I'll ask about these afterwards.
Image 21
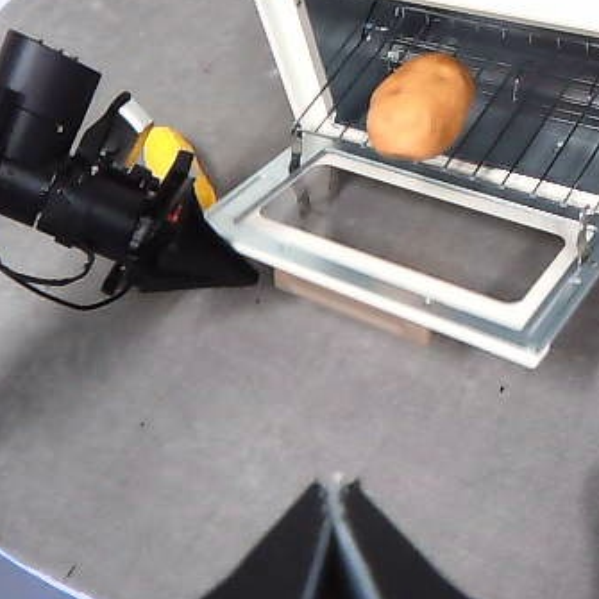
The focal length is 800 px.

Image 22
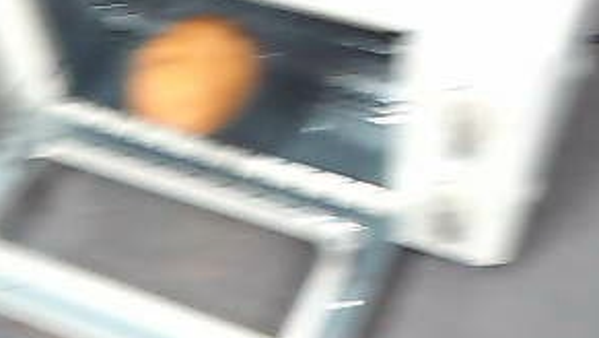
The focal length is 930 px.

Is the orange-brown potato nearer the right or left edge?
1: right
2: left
2: left
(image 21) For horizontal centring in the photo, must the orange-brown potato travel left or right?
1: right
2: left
2: left
